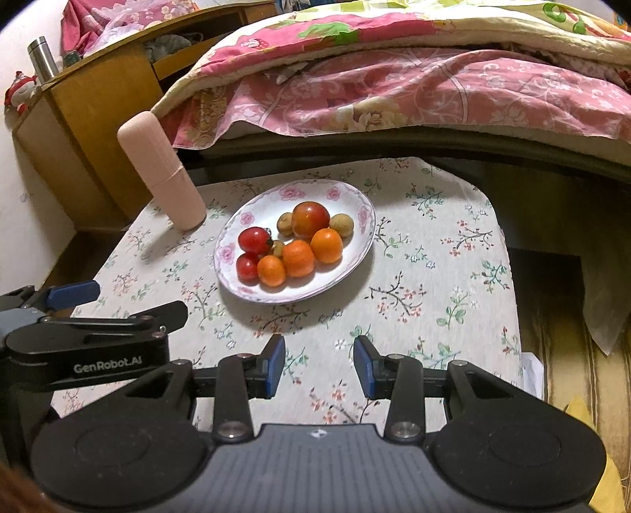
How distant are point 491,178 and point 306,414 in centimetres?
33.8

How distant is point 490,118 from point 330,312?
0.920ft

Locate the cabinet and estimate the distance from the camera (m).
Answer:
(99, 130), 0.556 m

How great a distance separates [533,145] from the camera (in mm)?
270

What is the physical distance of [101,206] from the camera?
27.27 inches

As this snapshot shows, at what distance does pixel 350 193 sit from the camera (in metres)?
0.333

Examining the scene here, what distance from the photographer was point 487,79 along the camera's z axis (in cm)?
23.7

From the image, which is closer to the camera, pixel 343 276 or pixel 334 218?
pixel 343 276

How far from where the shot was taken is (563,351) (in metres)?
0.412

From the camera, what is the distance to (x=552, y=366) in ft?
1.323

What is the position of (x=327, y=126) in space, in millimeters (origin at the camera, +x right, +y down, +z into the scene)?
(11, -167, 306)

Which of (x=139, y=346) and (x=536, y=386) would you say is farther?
(x=536, y=386)

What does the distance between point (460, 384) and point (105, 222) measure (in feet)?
3.386

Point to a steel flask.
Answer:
[42, 59]

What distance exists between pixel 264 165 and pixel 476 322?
0.332 metres

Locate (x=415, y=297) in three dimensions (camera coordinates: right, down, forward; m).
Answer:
(0.090, 0.023, 0.265)

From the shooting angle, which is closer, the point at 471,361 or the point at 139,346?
the point at 139,346

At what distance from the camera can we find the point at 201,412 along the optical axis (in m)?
0.240

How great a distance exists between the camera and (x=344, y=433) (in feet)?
0.185
